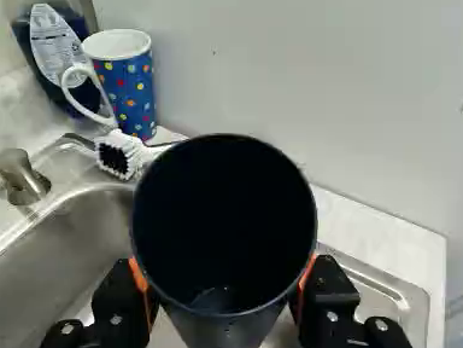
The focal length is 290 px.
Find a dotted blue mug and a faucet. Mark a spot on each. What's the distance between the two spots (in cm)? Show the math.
Dotted blue mug: pixel (119, 61), depth: about 35.3 cm
Faucet: pixel (25, 184), depth: about 36.6 cm
Offset across the image: about 19.5 cm
Depth offset = 36.6 - 35.3 = 1.3 cm
Distance = sqrt(offset across the image^2 + depth offset^2) = sqrt(19.5^2 + 1.3^2) = 19.5 cm
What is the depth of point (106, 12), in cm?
41.1
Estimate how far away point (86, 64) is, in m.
0.370
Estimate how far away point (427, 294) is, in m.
0.320
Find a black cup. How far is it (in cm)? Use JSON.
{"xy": [224, 214], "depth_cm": 18.3}
